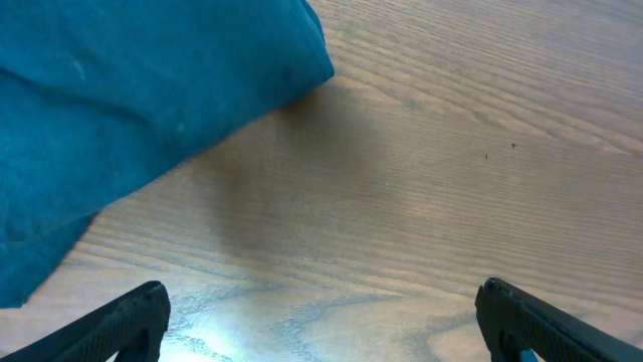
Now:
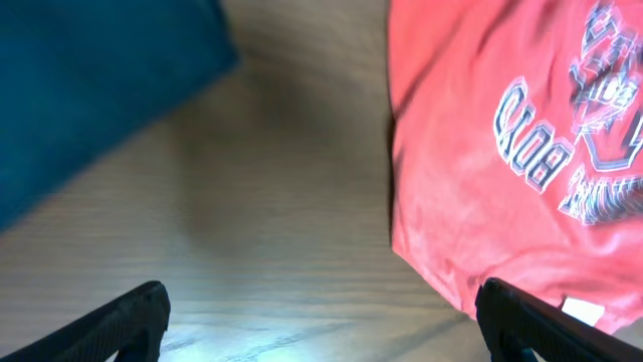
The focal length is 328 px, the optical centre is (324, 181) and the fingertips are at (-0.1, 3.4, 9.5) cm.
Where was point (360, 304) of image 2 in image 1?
[408, 282]
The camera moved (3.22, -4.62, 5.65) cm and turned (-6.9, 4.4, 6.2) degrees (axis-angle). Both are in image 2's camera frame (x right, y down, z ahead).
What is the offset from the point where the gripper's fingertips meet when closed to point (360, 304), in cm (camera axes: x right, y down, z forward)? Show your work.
In image 1: (408, 282)
Lens distortion: small
With the camera's turn undone = (408, 282) rotated by (6.9, -4.4, -6.2) degrees = (388, 231)
Disparity in y = 231 - 304 = -73 px
Pixels from centre = 231 - 181 = 50 px
Depth = (focal length * move down - pixels from centre * move ahead) / disparity = (328 * (-4.62) - 50 * 5.65) / (-73) = (-1515.36 - 282.5) / (-73) = -1797.86 / (-73) = 24.6 cm
Right of the camera = (x - centre x) * depth / focal length = (360 - 324) * 24.6 / 328 = 2.7 cm
Down from the camera = (y - centre y) * depth / focal length = (304 - 181) * 24.6 / 328 = 9.2 cm
Offset = (right, down, depth) - fingertips = (2.7, 9.2, 24.6) - (-0.1, 3.4, 9.5) = (2.8, 5.8, 15.1) cm
If I closed now, would that point be between the fingertips? no
